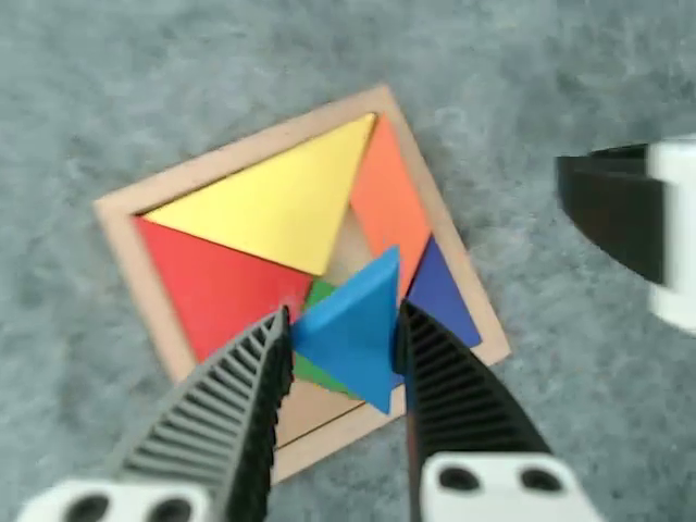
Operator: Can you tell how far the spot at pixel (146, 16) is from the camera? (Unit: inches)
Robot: 6.4 inches
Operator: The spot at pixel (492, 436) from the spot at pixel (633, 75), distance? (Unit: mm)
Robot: 168 millimetres
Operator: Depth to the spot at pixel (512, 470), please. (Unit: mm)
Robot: 75 millimetres
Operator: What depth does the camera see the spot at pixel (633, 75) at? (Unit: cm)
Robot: 18.9 centimetres
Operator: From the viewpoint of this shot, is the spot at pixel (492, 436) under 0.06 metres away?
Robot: no
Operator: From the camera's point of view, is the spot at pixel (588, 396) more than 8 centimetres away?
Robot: yes
